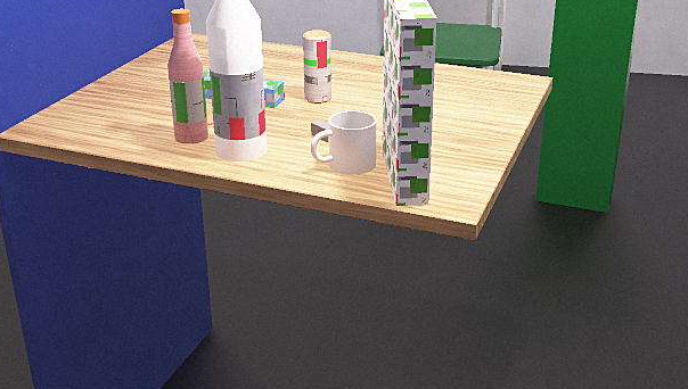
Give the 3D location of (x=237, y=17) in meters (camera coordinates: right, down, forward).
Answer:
(-0.167, -0.278, 1.390)

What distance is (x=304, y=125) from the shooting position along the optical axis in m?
1.630

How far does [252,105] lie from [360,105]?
12.43 inches

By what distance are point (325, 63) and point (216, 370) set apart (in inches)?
41.50

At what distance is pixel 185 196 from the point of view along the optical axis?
227.6 cm

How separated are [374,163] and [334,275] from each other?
4.470 feet

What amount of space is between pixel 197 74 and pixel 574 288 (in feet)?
5.309

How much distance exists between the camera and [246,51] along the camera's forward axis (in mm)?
1413

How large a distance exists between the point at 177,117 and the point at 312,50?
29.7 centimetres

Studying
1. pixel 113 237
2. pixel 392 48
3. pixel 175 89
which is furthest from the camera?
pixel 113 237

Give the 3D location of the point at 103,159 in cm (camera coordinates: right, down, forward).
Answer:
(-41.3, -6.0, 152.6)

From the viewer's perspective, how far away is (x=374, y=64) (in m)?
1.921

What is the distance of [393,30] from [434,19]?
0.094 meters

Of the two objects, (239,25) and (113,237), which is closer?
(239,25)

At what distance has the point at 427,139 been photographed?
1308mm

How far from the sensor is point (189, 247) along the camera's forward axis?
234.6cm

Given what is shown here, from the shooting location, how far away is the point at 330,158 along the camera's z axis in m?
1.456

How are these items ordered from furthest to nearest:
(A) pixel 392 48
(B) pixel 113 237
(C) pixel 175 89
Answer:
(B) pixel 113 237
(C) pixel 175 89
(A) pixel 392 48

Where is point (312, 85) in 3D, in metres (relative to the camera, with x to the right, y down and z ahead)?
(-0.060, -0.209, 1.705)

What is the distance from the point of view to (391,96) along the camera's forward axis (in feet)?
4.471

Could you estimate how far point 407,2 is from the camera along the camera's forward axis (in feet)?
4.218
